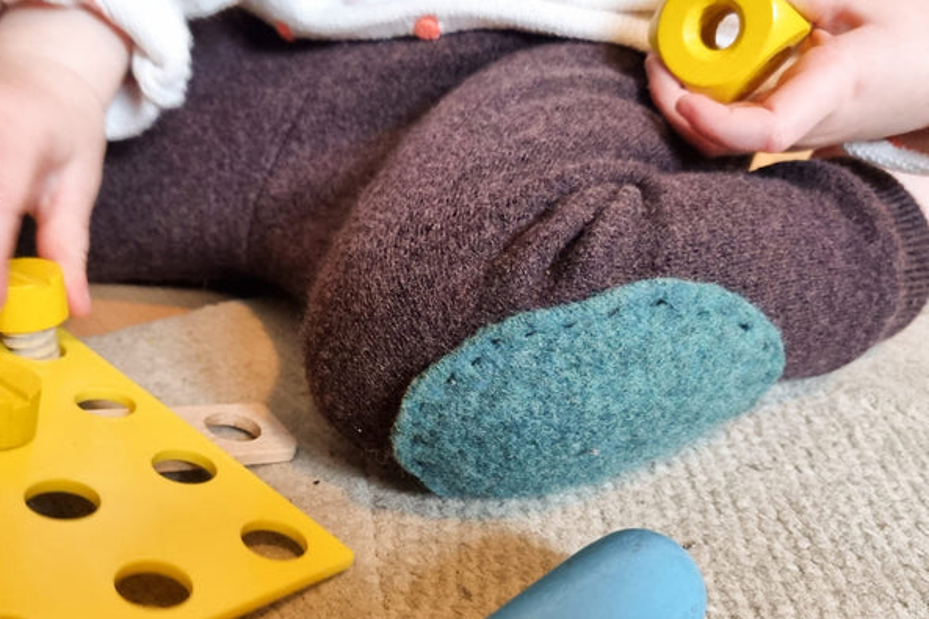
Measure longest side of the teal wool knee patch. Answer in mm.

129

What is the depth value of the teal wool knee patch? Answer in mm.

456

